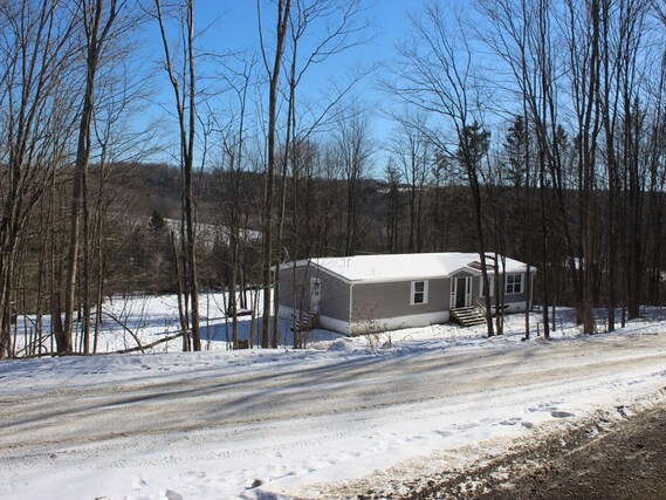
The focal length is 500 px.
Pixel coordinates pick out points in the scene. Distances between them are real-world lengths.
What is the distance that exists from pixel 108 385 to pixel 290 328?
16.8 m

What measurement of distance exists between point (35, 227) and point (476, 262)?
1883 cm

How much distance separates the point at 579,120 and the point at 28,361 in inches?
500

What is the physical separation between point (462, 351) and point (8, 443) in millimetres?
5952

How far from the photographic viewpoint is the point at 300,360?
7.09 metres

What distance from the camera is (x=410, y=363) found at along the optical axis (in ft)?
22.9

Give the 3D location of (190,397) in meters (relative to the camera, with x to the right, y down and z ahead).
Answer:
(-1.51, 1.56, 5.33)

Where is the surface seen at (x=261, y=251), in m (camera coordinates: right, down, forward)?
(-1.70, 0.03, 11.93)

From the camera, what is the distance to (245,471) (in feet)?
11.8

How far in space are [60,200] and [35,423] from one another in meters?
10.6

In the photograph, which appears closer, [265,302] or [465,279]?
[265,302]

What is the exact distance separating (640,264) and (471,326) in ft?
38.3

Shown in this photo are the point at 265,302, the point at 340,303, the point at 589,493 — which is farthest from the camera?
the point at 340,303

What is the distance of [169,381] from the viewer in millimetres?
5914

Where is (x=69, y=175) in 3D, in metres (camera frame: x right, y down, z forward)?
(-5.39, -1.53, 10.36)

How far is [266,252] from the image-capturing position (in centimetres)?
1144

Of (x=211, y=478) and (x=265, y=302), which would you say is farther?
(x=265, y=302)

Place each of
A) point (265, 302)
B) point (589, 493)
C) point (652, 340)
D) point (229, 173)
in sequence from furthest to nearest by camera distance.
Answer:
point (229, 173), point (265, 302), point (652, 340), point (589, 493)

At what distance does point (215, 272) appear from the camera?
65.4ft

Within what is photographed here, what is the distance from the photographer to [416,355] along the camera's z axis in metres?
7.56

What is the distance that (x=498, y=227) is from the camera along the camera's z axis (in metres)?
17.7

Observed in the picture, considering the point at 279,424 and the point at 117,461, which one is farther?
the point at 279,424

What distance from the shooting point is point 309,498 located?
3.15 metres
